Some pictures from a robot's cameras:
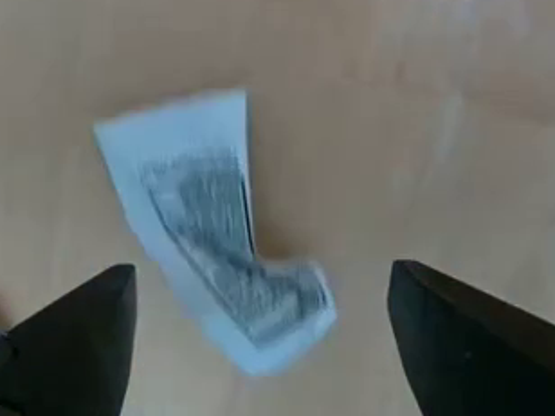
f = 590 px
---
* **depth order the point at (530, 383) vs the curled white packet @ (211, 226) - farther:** The curled white packet @ (211, 226)
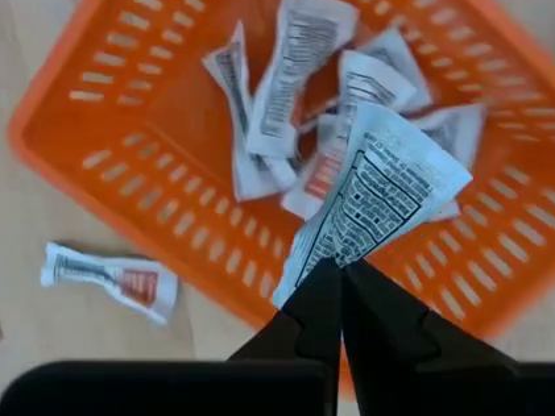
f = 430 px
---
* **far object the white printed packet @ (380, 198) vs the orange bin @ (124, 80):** The orange bin
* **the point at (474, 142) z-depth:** 0.158 metres
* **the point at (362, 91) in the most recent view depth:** 0.149 metres
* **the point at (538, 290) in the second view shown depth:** 0.125 metres
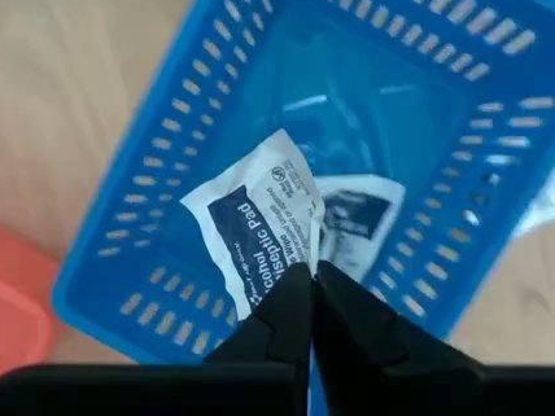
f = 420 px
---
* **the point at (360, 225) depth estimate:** 0.171 metres
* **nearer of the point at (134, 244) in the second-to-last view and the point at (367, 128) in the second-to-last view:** The point at (367, 128) in the second-to-last view
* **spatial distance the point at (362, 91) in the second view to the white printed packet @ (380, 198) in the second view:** 0.058 metres
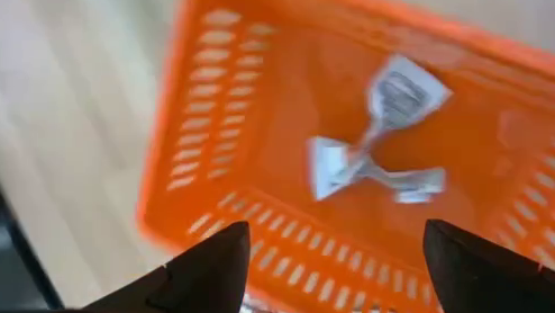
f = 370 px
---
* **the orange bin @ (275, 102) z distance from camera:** 0.176 metres
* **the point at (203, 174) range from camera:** 0.171 metres
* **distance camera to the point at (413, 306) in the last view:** 0.156 metres
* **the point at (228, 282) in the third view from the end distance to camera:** 0.137 metres
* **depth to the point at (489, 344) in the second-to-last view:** 0.184 metres
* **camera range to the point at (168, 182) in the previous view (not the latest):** 0.157 metres
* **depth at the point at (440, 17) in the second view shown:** 0.118 metres
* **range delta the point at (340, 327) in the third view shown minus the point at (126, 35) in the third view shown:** -0.096 metres
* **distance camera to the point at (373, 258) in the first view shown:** 0.120 metres
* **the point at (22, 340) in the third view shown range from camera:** 0.184 metres
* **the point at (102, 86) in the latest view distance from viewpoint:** 0.219 metres
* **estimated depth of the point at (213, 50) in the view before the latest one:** 0.134 metres
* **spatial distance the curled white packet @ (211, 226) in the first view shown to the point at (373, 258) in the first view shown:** 0.033 metres
